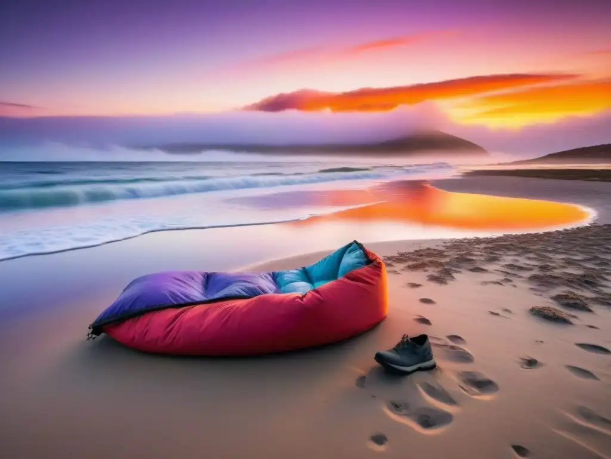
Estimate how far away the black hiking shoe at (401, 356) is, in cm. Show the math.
Edges: (375, 360), (431, 349)
Physical span across the line of sight ≈ 32.0 cm
Span in the image = √((431 − 375)² + (360 − 349)²) = 57 px
Focal length ≈ 380 px
Depth = focal length × physical span / span in the image = 380 × 32.0 / 57 = 213.3 cm
